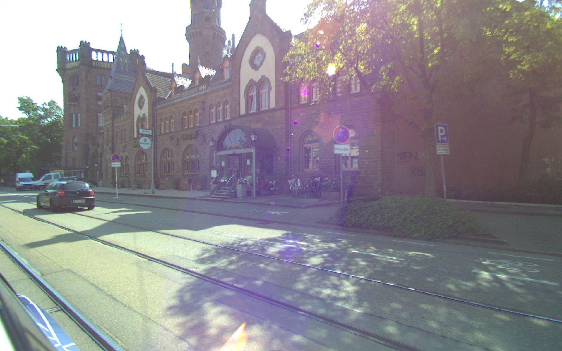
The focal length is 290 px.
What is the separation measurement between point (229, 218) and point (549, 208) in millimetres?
12628

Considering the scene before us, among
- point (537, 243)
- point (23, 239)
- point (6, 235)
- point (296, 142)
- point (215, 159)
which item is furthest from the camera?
point (215, 159)

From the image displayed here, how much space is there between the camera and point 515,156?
1901 cm

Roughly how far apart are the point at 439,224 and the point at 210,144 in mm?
19213

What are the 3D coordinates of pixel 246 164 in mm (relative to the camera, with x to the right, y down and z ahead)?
(-2136, -722, 20808)

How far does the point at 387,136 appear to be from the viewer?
14.8 meters

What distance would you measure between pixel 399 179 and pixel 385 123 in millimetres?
2864

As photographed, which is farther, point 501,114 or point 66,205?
point 501,114

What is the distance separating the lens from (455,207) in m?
7.73

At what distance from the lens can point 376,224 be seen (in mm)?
8273

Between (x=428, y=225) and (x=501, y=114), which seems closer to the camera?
(x=428, y=225)

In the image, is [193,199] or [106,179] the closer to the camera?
[193,199]

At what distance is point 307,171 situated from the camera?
17.9 meters

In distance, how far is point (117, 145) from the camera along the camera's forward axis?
35.4 meters

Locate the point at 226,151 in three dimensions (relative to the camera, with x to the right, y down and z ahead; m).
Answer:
(-3.18, -1.43, 18.68)

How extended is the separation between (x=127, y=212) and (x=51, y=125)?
78.1m

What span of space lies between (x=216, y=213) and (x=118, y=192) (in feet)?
69.4

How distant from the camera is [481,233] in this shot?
7.05 metres

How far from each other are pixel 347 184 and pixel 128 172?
28545 mm

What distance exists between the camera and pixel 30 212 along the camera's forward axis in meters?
14.0

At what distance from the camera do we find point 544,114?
55.2 feet

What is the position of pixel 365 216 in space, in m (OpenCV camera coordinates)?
(2.65, 1.23, 8.75)

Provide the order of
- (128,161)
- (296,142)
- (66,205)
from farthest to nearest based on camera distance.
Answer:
1. (128,161)
2. (296,142)
3. (66,205)
